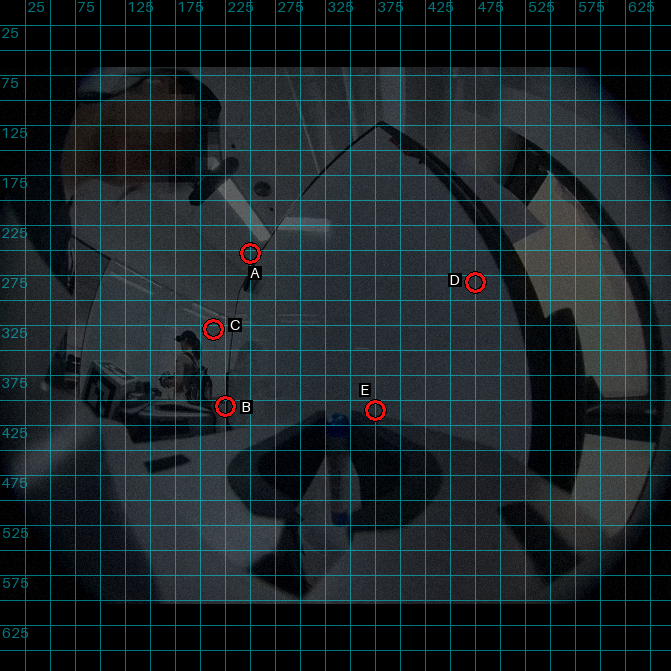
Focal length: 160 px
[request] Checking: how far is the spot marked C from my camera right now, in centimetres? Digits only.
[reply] 260.1
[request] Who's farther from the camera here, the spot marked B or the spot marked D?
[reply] spot marked B
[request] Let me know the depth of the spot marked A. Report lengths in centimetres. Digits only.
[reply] 268.9
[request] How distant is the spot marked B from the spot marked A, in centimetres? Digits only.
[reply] 294.8
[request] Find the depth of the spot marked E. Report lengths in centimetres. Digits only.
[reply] 15.2
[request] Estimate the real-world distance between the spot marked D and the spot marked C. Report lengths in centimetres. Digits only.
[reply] 355.4
